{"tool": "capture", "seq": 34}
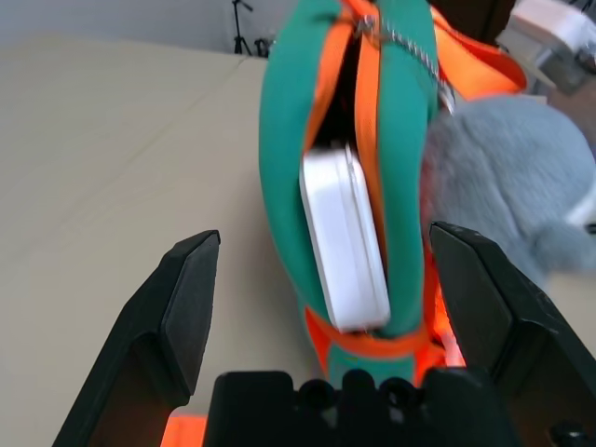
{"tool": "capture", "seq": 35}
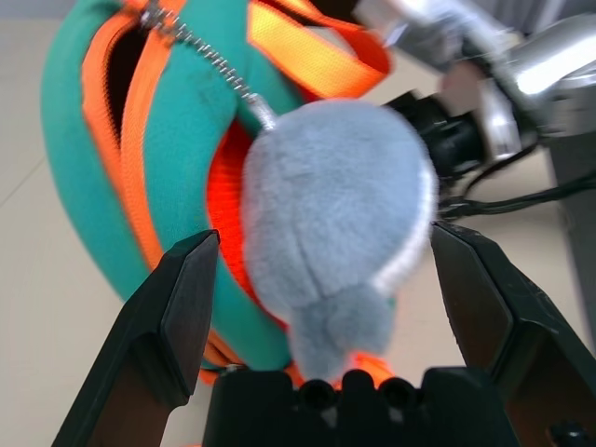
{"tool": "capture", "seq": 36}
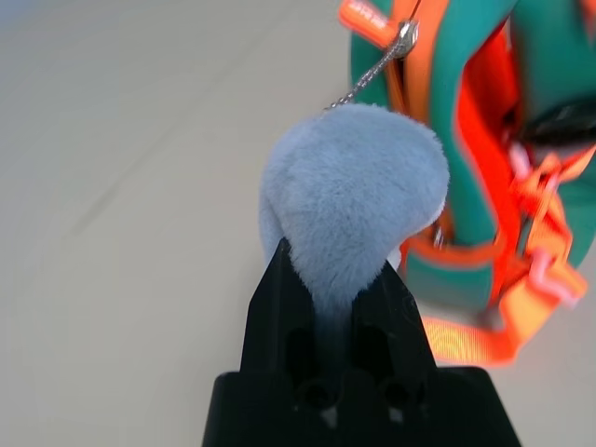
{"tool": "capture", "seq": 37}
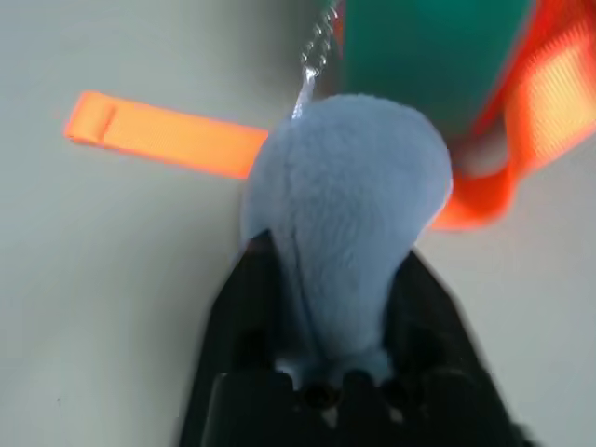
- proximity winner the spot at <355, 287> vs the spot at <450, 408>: The spot at <450, 408>.
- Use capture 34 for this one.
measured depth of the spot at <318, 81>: 15.8 cm.
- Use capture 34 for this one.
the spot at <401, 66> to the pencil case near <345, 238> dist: 7.7 cm.
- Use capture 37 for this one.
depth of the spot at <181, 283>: 13.9 cm.
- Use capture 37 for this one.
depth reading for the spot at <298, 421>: 5.7 cm.
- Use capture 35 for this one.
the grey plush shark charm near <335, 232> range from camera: 11.1 cm.
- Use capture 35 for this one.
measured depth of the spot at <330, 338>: 10.9 cm.
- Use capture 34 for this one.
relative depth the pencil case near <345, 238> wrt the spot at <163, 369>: 8.0 cm.
